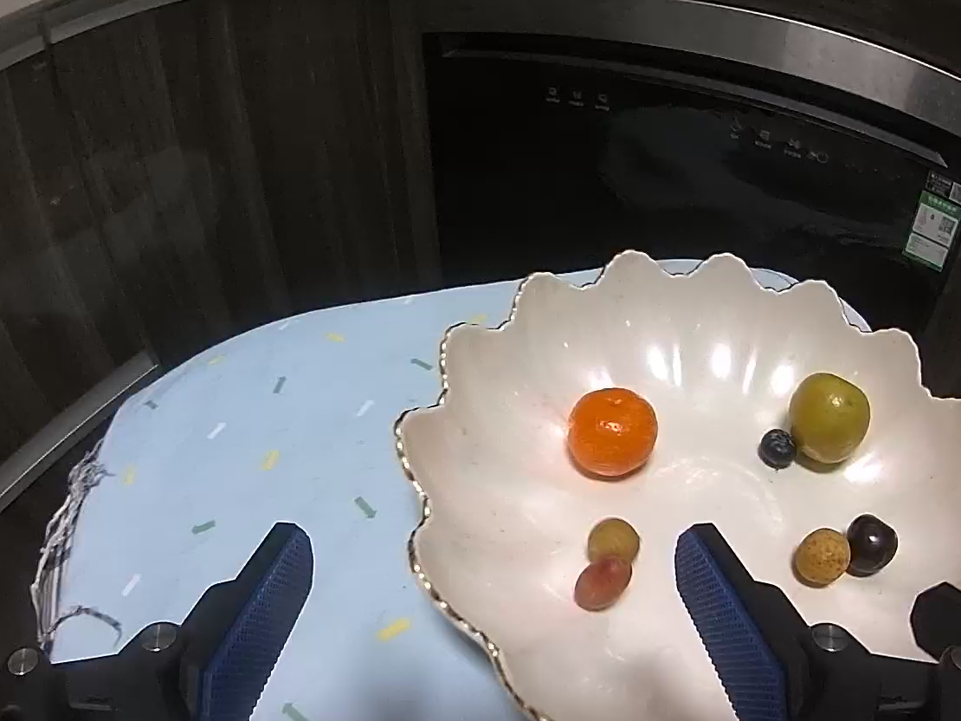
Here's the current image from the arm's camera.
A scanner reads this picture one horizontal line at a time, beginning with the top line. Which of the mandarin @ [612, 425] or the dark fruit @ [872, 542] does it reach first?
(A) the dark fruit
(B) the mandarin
(B)

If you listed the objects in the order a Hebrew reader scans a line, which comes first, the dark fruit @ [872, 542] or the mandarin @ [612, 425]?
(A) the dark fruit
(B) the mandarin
(A)

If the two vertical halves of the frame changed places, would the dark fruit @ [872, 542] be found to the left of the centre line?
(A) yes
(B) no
(A)

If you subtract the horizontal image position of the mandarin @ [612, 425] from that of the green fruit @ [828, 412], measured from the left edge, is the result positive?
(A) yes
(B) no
(A)

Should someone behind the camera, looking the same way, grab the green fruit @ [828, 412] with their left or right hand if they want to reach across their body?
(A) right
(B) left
(B)

